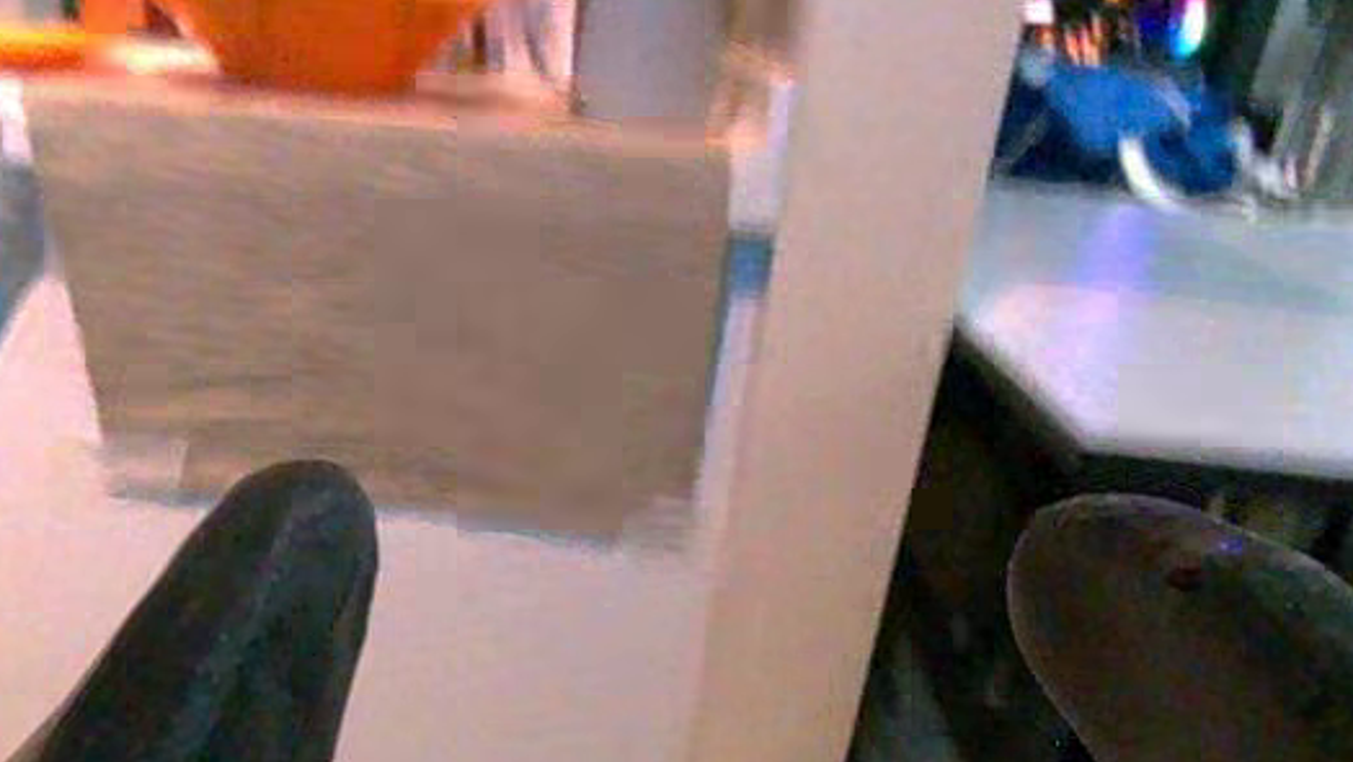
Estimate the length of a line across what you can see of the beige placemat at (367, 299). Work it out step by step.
Physical span ≈ 32.7 cm
Endpoints: (66, 265), (713, 338)
Apparent span = √((713 − 66)² + (338 − 265)²) = 651 px
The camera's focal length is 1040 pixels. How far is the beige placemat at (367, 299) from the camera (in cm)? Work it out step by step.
Depth = focal length × physical span ÷ apparent span = 1040 × 32.7 ÷ 651 = 52.2 cm
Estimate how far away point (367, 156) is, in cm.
48.5
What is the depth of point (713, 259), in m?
0.50
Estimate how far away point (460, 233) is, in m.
0.50
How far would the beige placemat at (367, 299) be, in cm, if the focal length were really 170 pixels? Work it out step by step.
Depth = focal length × physical span ÷ apparent span = 170 × 32.7 ÷ 651 = 8.5 cm
